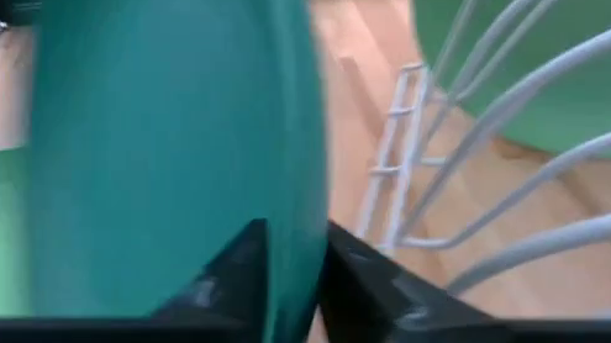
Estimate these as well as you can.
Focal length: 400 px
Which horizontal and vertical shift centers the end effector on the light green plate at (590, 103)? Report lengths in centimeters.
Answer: right by 22.0 cm and up by 0.7 cm
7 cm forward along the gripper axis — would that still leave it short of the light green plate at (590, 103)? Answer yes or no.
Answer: yes
